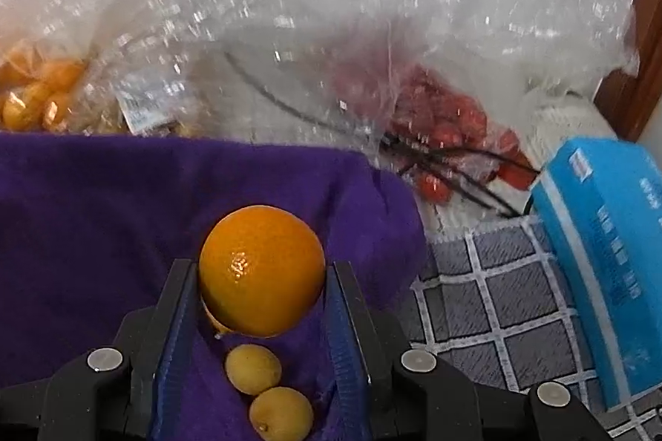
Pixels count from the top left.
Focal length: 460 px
Question: Ignore everything else; how wide is the orange located at <263, 270>? Use m. A rough figure will do. Answer in JSON.
Answer: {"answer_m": 0.03}

Question: Can you tell how far the blue tissue pack is from the camera? Use m. A rough figure will do. Answer in JSON.
Answer: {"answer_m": 0.18}

